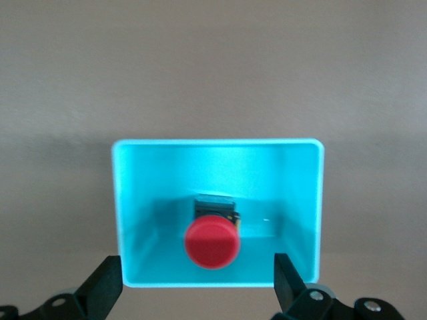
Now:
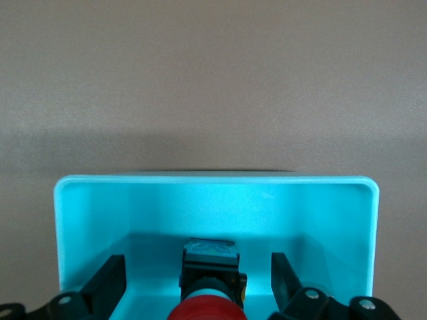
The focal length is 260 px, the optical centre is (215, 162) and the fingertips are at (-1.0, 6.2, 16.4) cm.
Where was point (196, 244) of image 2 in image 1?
[203, 197]
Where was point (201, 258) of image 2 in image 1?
[206, 203]
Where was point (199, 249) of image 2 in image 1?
[206, 199]
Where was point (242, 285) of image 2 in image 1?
[235, 219]
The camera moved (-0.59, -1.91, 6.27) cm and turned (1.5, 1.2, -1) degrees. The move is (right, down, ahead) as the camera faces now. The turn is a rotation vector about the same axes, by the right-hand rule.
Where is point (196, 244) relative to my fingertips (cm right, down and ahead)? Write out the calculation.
Same point in image 1: (203, 197)
Lens distortion: small
Without the rotation = (203, 197) rotated by (-1.5, -1.2, 1) degrees = (197, 204)
Parallax in y = 204 - 244 = -40 px
Pixels from centre = 204 - 162 = 42 px
Depth = (focal length * move down - pixels from centre * move ahead) / parallax = (260 * (-1.91) - 42 * 6.27) / (-40) = (-496.6 - 263.34) / (-40) = -759.94 / (-40) = 19.0 cm
Right of the camera = (x - centre x) * depth / focal length = (196 - 215) * 19.0 / 260 = -1.4 cm
Down from the camera = (y - centre y) * depth / focal length = (244 - 162) * 19.0 / 260 = 6.0 cm
Offset = (right, down, depth) - fingertips = (-1.4, 6.0, 19.0) - (-1.0, 6.2, 16.4) = (-0.4, -0.2, 2.6) cm
Between the fingers? no
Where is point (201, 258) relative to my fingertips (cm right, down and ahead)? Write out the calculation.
Same point in image 1: (206, 203)
Lens distortion: small
Without the rotation = (206, 203) rotated by (-1.5, -1.2, 1) degrees = (200, 210)
Parallax in y = 210 - 258 = -48 px
Pixels from centre = 210 - 162 = 48 px
Depth = (focal length * move down - pixels from centre * move ahead) / parallax = (260 * (-1.91) - 48 * 6.27) / (-48) = (-496.6 - 300.96) / (-48) = -797.56 / (-48) = 16.6 cm
Right of the camera = (x - centre x) * depth / focal length = (201 - 215) * 16.6 / 260 = -0.9 cm
Down from the camera = (y - centre y) * depth / focal length = (258 - 162) * 16.6 / 260 = 6.1 cm
Offset = (right, down, depth) - fingertips = (-0.9, 6.1, 16.6) - (-1.0, 6.2, 16.4) = (0.1, -0.1, 0.2) cm
Between the fingers? yes
